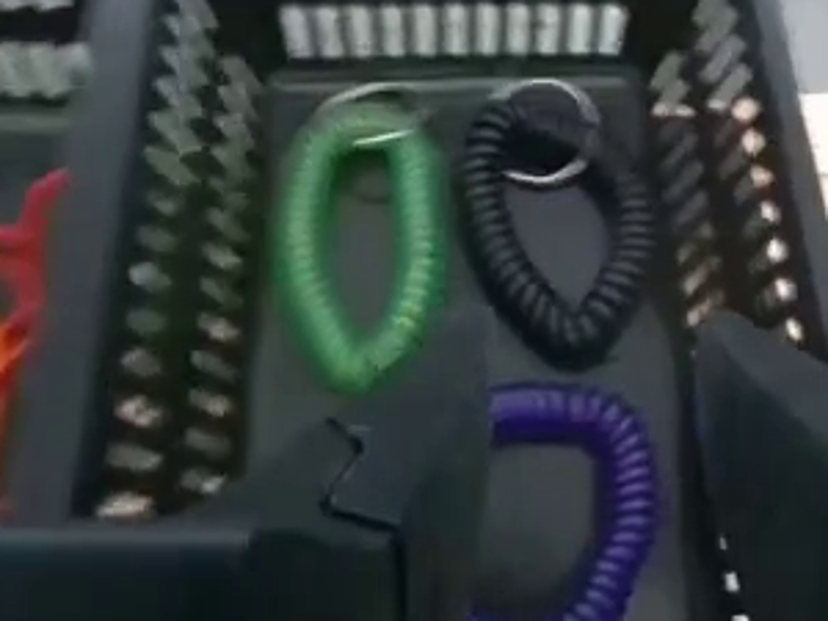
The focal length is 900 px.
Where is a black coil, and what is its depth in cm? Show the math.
Position in the image: (523, 133)
Edge pixels: (519, 332), (581, 120)
Span in the image = √((581 - 519)² + (332 - 120)²) = 221 px
Real span ≈ 4.8 cm
Depth = focal length × real span / span in the image = 900 × 4.8 / 221 = 19.5 cm
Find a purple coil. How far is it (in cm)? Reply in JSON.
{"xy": [542, 415], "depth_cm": 16.4}
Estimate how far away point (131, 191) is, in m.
0.135
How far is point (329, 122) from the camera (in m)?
0.186
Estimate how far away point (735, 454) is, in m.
0.091
